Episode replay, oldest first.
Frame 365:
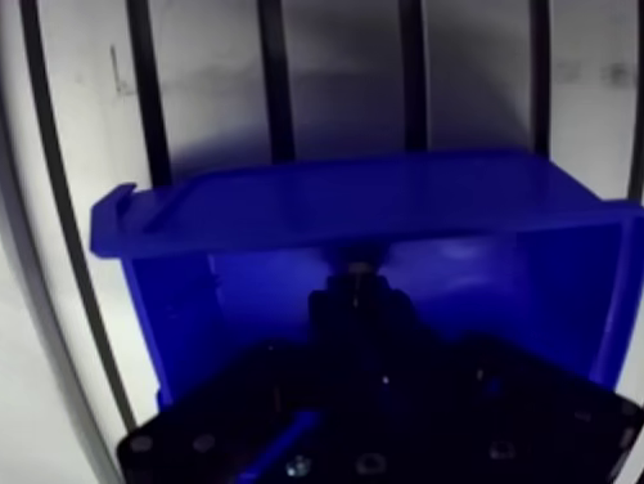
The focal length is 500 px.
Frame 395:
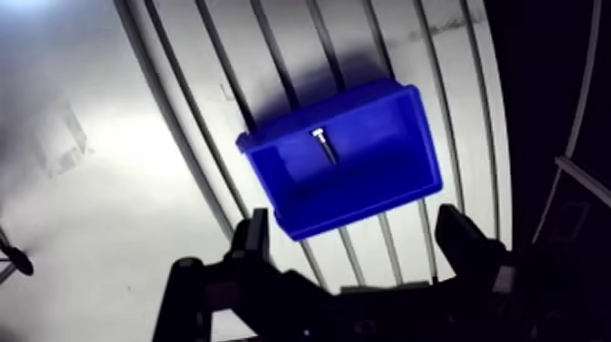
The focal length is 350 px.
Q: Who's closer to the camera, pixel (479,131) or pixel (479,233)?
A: pixel (479,233)
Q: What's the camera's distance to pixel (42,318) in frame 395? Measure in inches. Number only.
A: 20.4
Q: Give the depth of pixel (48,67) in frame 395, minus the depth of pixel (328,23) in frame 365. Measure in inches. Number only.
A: 6.1
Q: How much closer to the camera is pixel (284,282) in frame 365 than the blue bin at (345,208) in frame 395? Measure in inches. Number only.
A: 4.9
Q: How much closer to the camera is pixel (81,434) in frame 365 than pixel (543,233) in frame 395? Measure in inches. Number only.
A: 50.8
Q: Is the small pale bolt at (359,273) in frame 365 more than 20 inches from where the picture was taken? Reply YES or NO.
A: NO
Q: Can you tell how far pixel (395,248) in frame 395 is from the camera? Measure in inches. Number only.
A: 16.6
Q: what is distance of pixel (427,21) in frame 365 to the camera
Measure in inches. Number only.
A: 6.3
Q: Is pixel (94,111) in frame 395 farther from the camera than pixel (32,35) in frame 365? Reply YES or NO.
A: YES
